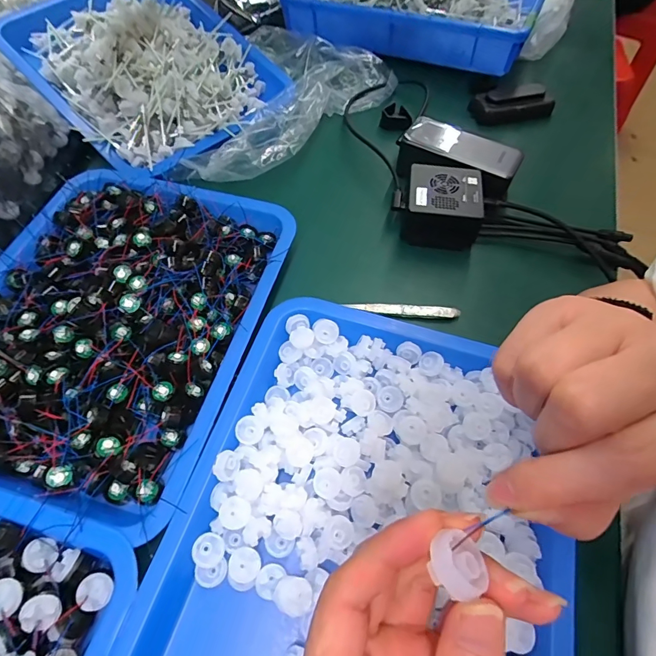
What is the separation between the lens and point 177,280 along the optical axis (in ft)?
1.14

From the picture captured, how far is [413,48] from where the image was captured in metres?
0.58

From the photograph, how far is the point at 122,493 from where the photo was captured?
0.989 ft

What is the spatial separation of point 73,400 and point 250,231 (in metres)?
0.23

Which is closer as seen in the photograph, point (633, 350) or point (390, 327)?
point (633, 350)

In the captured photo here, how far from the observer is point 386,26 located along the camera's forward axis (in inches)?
21.90

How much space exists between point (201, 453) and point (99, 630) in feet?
0.38

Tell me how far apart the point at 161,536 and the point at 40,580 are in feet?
0.27

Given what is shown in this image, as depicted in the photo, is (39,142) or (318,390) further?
(39,142)

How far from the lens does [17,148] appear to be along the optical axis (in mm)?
409

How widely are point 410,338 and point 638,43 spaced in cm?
224.7

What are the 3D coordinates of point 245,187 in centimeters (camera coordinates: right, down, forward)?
(-9.4, -16.0, 46.1)

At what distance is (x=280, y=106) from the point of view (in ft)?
1.57

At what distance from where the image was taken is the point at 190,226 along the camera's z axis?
39.7 cm

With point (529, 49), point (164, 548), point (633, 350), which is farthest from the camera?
point (529, 49)

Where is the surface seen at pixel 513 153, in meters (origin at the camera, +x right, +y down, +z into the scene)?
(0.201, -0.189, 0.438)

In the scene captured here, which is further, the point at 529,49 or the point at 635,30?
the point at 635,30

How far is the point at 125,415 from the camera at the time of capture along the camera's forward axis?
0.32 metres

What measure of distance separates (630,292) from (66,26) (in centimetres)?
71.5

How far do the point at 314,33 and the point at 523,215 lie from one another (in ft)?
1.33

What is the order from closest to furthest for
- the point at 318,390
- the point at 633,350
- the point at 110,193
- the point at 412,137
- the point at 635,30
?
the point at 633,350 → the point at 318,390 → the point at 110,193 → the point at 412,137 → the point at 635,30

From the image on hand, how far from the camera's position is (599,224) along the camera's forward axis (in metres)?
0.63

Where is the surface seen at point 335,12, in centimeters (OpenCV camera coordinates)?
(1.0, -44.0, 56.2)
